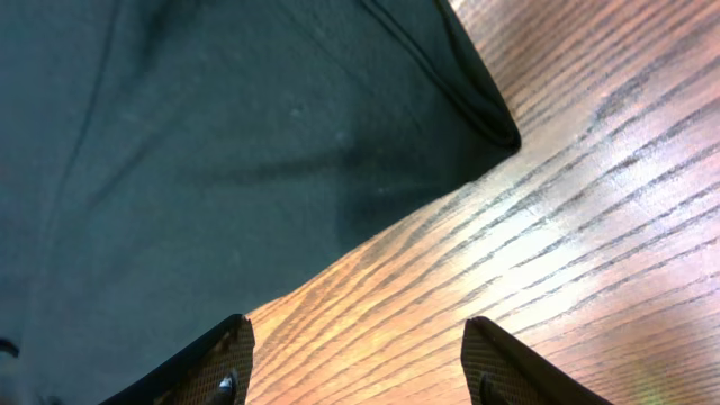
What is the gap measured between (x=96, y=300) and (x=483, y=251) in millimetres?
234

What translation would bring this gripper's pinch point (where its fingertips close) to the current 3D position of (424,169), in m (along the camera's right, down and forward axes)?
(0.024, -0.046, 0.034)

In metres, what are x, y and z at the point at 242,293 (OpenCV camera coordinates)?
(-0.058, 0.047, 0.184)

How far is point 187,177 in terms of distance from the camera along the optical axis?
158mm

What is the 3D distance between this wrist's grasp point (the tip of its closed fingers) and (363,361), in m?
0.123

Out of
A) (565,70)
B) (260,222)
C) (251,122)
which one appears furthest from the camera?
(260,222)

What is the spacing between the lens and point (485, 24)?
107mm

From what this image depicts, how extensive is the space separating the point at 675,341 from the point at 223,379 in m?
0.170

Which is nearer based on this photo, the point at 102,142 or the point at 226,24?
the point at 226,24

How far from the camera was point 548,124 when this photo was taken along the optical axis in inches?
4.57

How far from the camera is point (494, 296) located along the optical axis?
157 mm

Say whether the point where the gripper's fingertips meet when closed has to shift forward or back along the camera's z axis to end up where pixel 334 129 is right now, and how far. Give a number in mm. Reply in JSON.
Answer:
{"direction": "forward", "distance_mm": 33}

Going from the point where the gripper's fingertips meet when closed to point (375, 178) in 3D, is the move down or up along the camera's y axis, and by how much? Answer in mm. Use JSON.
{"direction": "up", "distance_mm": 43}

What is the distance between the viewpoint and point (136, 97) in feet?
0.474

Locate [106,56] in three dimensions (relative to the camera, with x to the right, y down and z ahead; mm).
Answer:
(-96, -55, 139)

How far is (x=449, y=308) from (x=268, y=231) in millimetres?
89

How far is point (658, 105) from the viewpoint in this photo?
105mm

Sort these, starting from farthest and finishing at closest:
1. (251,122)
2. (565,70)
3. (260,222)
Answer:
(260,222), (251,122), (565,70)

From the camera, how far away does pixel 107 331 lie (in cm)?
24.3

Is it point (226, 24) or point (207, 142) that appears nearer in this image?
point (226, 24)

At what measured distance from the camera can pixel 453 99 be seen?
0.115 metres

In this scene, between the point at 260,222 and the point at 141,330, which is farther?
the point at 141,330

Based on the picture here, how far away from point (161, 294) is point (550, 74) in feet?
0.693

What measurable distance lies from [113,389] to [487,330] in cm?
34.0

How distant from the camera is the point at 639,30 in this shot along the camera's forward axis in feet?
0.322

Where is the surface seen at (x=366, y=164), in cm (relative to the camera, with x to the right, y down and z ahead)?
(0.3, -1.3, 13.3)

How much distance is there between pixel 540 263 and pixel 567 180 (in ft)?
0.121
